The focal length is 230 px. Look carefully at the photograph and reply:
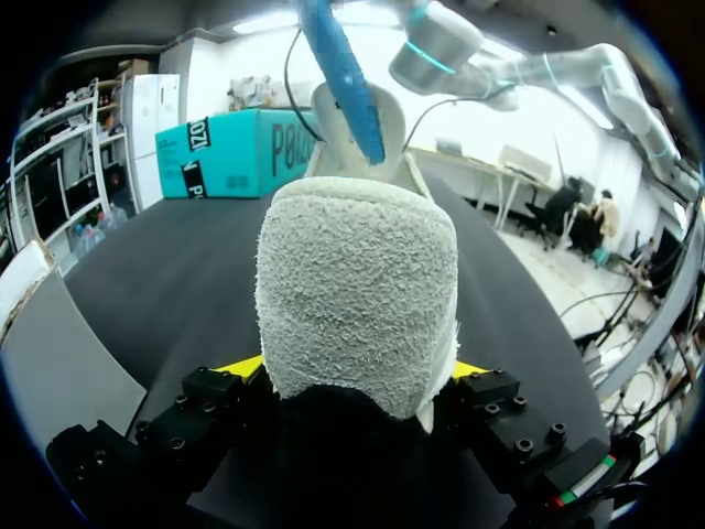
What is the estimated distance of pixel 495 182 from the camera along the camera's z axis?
2.726m

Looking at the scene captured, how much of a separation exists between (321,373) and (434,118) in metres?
3.261

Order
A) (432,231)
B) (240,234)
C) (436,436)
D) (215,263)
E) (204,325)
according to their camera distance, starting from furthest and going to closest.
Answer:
1. (240,234)
2. (215,263)
3. (204,325)
4. (436,436)
5. (432,231)

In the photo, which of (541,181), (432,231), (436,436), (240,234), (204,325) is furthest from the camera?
(541,181)

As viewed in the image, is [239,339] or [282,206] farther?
[239,339]

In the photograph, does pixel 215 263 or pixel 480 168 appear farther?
pixel 480 168

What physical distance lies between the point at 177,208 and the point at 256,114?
223mm

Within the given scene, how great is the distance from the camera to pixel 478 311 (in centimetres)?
18.8

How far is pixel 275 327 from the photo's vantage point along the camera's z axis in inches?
2.57

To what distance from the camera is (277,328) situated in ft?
0.214

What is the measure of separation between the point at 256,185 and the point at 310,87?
8.762 feet

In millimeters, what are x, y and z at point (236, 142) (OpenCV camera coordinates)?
(-193, -211, 304)

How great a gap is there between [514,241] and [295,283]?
2.977 metres

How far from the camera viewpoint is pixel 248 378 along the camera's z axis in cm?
8.2

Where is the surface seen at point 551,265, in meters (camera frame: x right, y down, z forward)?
(2.273, -0.071, 1.963)

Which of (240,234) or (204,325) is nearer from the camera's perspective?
(204,325)

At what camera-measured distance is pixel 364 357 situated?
0.204 feet

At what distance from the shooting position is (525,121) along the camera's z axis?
2159 millimetres

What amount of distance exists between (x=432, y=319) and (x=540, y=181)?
4097 millimetres

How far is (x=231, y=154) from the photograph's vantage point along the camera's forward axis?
317 mm

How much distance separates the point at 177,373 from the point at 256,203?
0.996 ft

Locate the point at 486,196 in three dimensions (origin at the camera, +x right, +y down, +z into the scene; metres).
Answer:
(1.955, -1.099, 2.909)

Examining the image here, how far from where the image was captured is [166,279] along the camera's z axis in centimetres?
17.9
